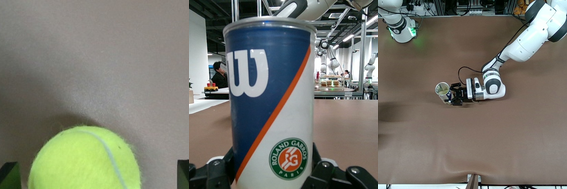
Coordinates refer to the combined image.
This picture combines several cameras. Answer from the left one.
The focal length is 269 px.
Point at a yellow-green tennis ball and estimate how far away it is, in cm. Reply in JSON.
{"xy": [84, 182], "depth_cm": 13.1}
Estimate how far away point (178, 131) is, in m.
0.208
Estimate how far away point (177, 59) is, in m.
0.211
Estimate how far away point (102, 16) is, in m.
0.199
